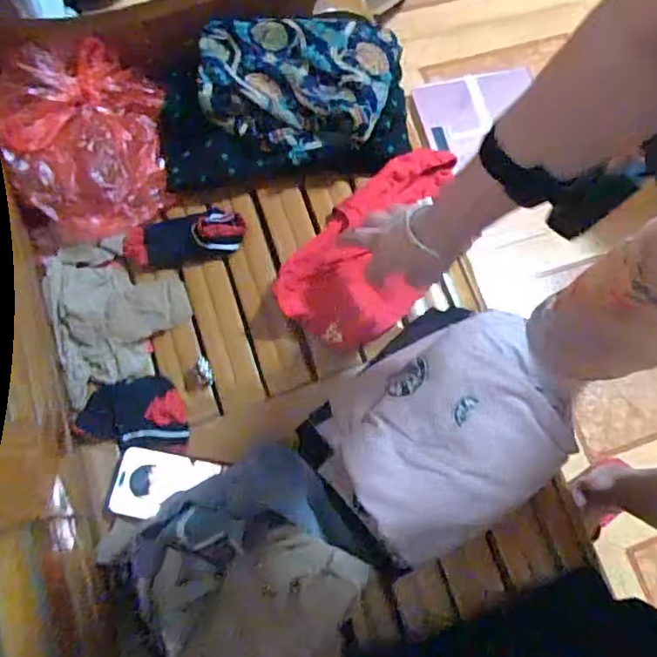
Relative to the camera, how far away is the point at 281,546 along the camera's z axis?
1.887 ft

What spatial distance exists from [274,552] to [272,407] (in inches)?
6.40

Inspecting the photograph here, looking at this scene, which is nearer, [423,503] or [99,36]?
[423,503]

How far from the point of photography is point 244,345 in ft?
2.29

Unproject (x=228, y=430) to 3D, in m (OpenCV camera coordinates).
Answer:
(-0.117, 0.120, 0.663)

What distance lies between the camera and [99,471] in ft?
2.09

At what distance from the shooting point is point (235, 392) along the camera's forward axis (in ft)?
2.21

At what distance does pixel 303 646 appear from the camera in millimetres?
535

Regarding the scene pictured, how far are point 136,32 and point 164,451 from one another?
52.6 centimetres

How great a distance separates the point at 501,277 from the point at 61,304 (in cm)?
75.9

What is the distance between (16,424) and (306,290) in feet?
1.17

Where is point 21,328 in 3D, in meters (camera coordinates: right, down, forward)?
(-0.354, -0.001, 0.652)

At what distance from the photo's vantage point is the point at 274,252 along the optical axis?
683 mm

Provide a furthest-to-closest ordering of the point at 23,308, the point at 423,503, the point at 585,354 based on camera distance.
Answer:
the point at 585,354, the point at 23,308, the point at 423,503

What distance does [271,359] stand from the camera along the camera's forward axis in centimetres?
66.8

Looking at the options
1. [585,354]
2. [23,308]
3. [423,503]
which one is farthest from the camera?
[585,354]

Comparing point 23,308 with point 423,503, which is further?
point 23,308

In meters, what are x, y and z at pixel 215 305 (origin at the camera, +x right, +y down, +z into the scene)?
(-0.144, -0.029, 0.719)

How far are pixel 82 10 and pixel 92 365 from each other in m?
0.81

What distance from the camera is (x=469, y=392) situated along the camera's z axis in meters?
0.57

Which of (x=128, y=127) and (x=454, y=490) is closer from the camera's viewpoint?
(x=454, y=490)

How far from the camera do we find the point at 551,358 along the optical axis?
0.79 m

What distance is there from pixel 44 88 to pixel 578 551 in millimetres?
806
